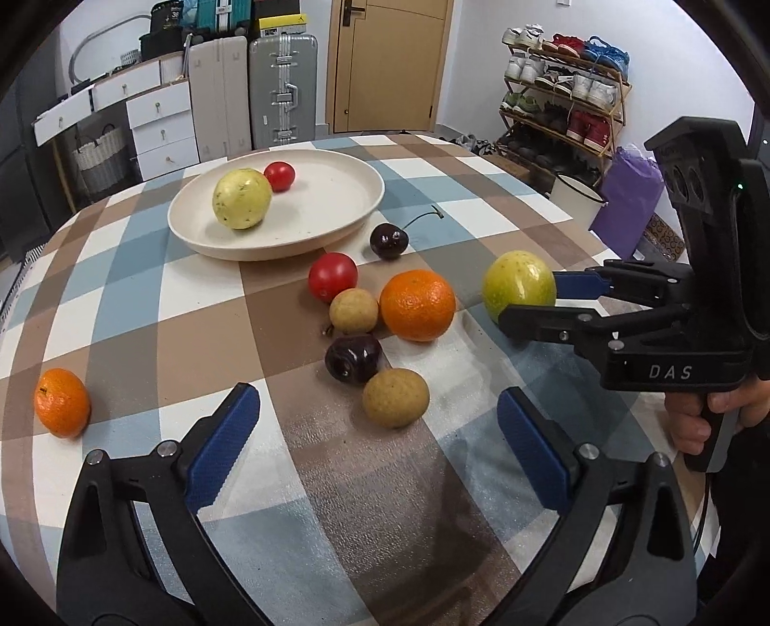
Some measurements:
1. Any idea how wide the dark cherry located at <352, 358> is? Roughly is fine.
3 cm
2. Seen from the camera, which is farther off, the shoe rack or the small red tomato?
the shoe rack
3. Distance from camera: which is greater, the stemmed cherry located at <389, 241> or the dark cherry located at <352, 358>?
the stemmed cherry
